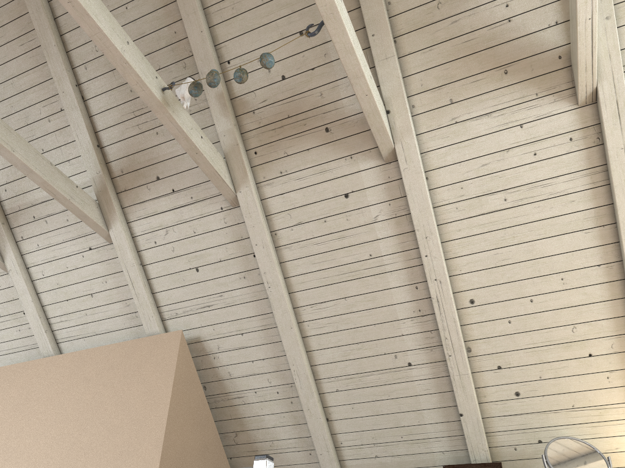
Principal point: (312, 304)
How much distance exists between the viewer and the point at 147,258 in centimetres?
222

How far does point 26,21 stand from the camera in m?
2.07

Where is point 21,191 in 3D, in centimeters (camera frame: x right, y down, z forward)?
(-125, -49, 231)

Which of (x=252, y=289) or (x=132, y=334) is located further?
(x=132, y=334)

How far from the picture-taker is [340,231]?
1.94 m

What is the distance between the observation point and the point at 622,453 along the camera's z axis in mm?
1867

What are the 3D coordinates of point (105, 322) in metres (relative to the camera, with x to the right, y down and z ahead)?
(-0.92, 0.08, 2.38)

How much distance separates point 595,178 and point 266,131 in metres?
1.09

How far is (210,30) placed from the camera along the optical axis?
1.87 metres

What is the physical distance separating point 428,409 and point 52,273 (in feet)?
5.66

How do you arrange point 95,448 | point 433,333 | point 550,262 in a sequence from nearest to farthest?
1. point 550,262
2. point 433,333
3. point 95,448

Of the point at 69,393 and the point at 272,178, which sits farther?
the point at 69,393

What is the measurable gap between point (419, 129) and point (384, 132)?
0.13 m

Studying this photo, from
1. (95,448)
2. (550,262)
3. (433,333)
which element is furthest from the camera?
(95,448)

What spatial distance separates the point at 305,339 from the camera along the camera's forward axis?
2.11 meters

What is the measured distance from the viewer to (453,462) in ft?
6.79

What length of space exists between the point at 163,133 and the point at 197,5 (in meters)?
0.46

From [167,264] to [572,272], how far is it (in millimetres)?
1509

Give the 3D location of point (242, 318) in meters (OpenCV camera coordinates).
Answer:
(-0.28, 0.06, 2.17)

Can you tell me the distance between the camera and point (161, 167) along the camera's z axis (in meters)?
2.08

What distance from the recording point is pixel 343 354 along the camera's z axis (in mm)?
2079

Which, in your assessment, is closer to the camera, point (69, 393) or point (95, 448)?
point (95, 448)

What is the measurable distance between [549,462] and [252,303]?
46.9 inches
